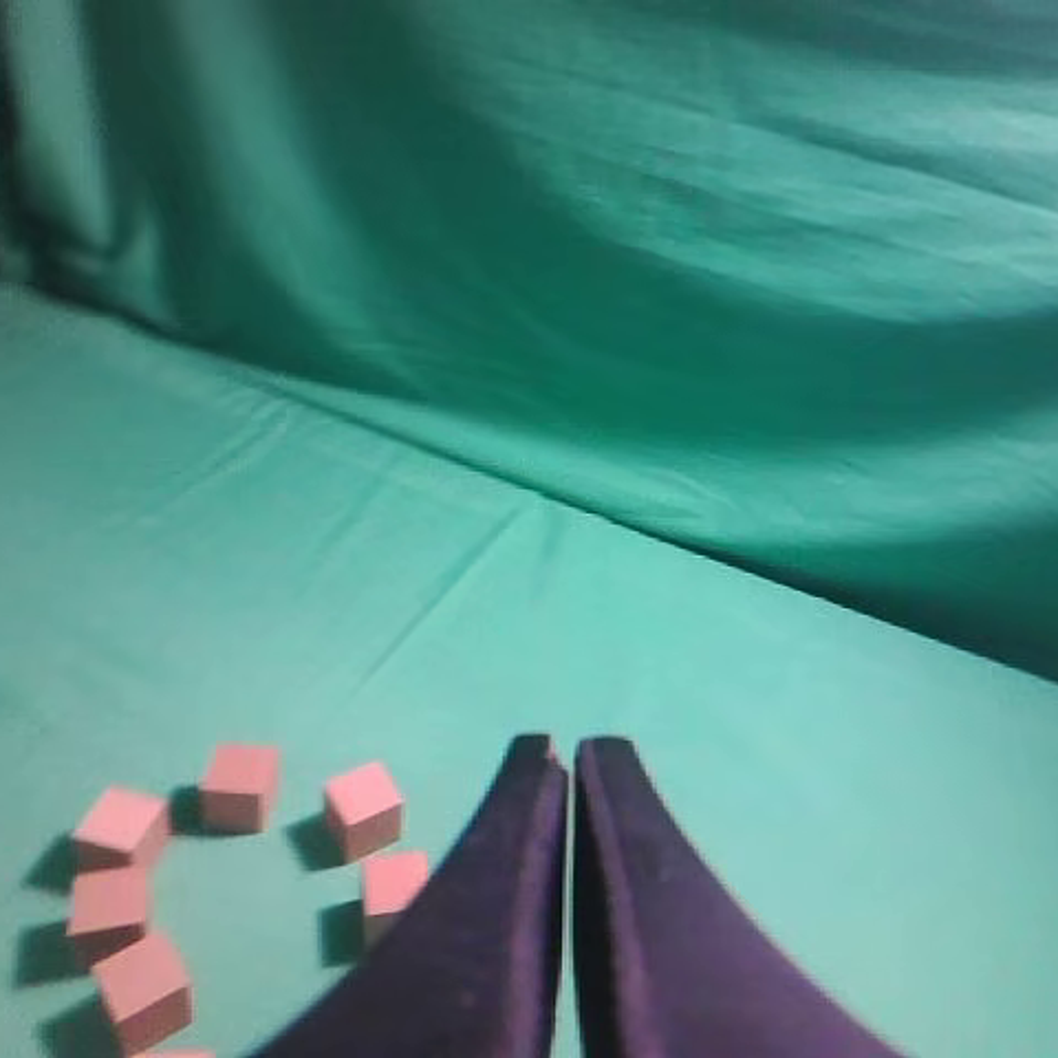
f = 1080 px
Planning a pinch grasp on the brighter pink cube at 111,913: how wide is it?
That'd be about 32 mm.
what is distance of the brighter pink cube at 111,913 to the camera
It's 474 mm away.
